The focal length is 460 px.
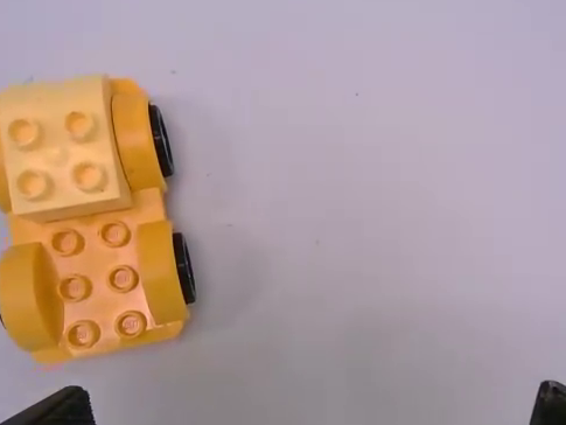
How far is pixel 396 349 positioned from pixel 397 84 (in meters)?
0.116

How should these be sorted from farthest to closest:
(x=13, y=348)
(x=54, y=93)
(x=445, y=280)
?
(x=445, y=280), (x=13, y=348), (x=54, y=93)

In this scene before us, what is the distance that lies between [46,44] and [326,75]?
11.4 cm

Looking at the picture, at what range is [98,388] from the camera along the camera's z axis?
0.570 feet

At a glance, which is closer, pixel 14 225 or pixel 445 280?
pixel 14 225

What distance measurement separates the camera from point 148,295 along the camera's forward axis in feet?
0.502

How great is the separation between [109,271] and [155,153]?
4.3 centimetres

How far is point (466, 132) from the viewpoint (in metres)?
0.207

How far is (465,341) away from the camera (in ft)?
0.632

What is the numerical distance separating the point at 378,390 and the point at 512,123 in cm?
13.7

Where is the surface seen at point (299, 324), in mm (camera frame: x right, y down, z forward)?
(7, 46, 186)

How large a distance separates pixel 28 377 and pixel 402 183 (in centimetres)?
16.7

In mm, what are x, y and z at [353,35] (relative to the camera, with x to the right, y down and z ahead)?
(31, -78, 206)

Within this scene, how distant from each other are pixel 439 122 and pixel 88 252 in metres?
0.155

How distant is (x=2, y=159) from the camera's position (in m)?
0.145

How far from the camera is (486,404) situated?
0.190 meters

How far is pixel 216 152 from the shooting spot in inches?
7.56

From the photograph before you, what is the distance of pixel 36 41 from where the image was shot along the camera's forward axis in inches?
7.47

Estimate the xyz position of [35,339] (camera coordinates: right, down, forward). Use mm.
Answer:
(-80, 41, 149)

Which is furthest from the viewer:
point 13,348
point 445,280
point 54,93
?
point 445,280

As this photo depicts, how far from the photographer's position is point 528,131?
211 mm

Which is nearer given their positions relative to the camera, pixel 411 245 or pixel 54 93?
pixel 54 93
